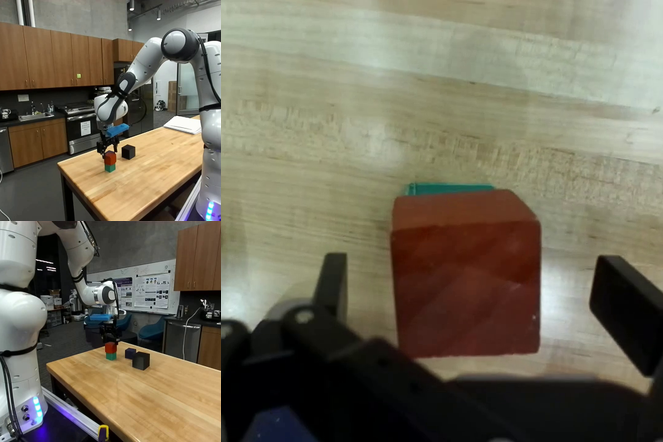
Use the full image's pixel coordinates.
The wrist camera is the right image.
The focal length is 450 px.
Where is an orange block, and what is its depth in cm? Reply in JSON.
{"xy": [466, 288], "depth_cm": 14.5}
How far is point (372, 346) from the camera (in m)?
0.095
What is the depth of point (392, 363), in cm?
9.0
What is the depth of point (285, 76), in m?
0.232
